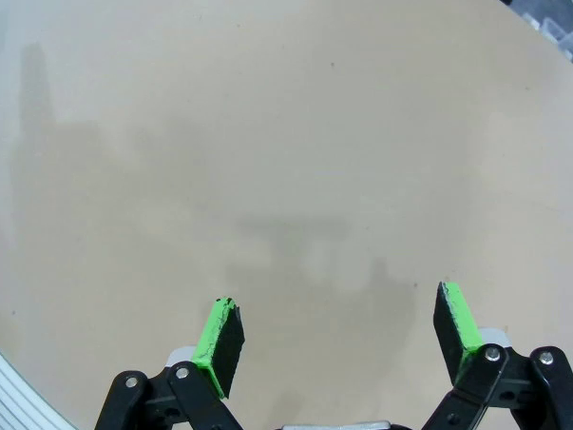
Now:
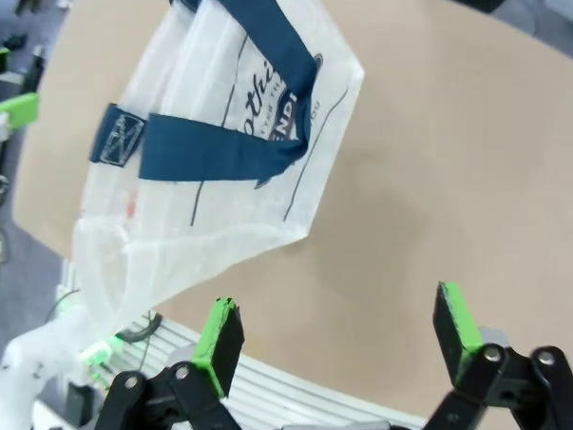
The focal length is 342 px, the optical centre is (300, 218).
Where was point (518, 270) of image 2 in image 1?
hidden
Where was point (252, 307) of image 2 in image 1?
[21, 273]
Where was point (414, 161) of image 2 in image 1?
[323, 97]
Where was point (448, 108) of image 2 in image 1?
[394, 44]
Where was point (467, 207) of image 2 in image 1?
[399, 193]
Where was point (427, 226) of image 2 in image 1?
[320, 207]
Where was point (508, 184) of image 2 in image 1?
[473, 175]
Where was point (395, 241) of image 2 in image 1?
[258, 218]
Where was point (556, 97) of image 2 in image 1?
[550, 86]
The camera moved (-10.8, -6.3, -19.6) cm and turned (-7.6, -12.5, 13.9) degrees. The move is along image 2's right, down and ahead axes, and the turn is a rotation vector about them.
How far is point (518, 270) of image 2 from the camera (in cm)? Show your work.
In image 1: hidden, so can't triangulate
Depth ~ 42.0 cm
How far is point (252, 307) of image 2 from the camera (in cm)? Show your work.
In image 1: (21, 273)
Lens distortion: too large to triangulate
Depth ~ 48.1 cm
